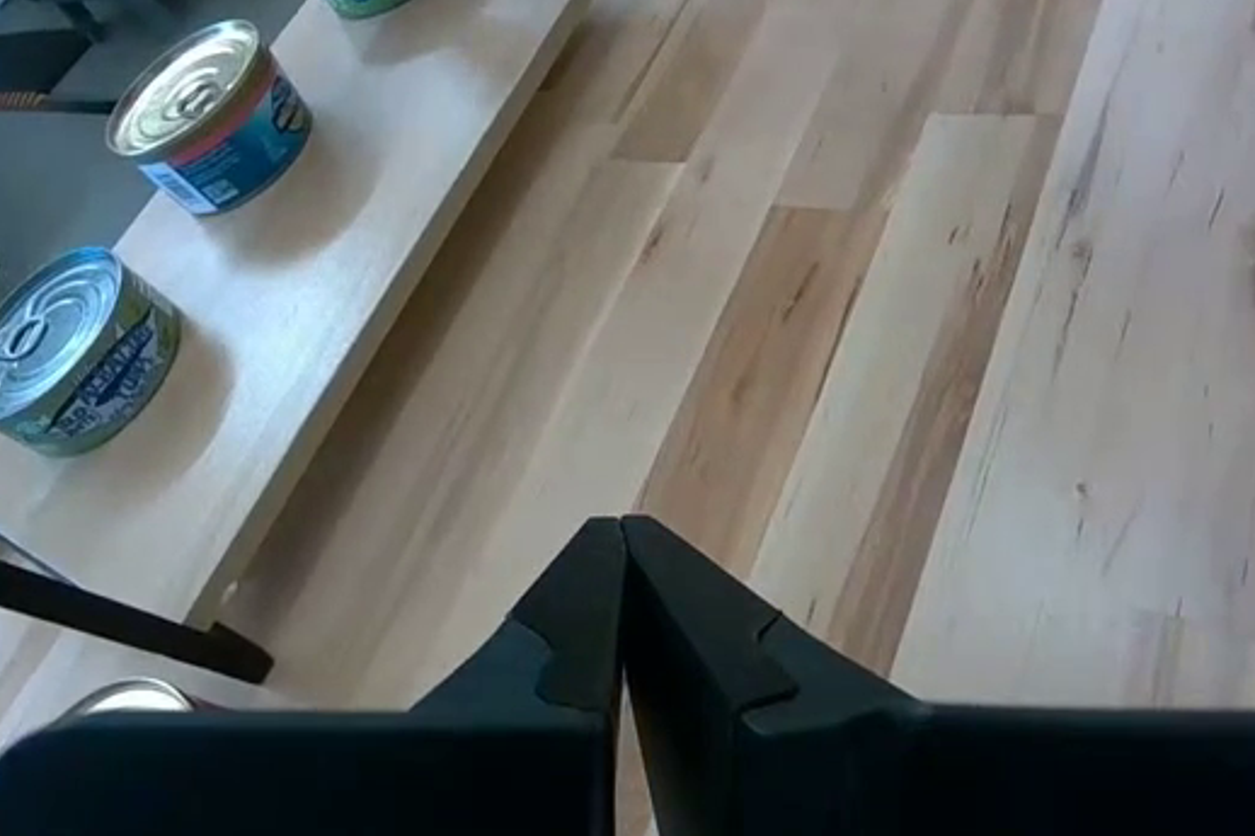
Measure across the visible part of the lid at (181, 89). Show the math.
True size: about 8.4 cm
Edges: (109, 145), (255, 32)
Apparent size = sqrt((255 - 109)^2 + (145 - 32)^2) = 185 px
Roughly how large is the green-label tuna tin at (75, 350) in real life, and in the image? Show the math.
True size: about 7.7 cm
Edges: (7, 432), (137, 278)
Apparent size = sqrt((137 - 7)^2 + (432 - 278)^2) = 202 px
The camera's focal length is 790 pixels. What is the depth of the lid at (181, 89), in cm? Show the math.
Distance = focal length * true size / apparent size = 790 * 8.4 / 185 = 35.9 cm
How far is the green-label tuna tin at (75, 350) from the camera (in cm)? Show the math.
Distance = focal length * true size / apparent size = 790 * 7.7 / 202 = 30.1 cm
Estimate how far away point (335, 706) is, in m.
0.266
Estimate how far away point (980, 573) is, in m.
0.206
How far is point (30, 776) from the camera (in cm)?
3.5
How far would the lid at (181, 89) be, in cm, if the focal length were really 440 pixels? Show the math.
Distance = focal length * true size / apparent size = 440 * 8.4 / 185 = 20.0 cm
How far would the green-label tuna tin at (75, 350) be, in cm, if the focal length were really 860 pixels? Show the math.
Distance = focal length * true size / apparent size = 860 * 7.7 / 202 = 32.8 cm
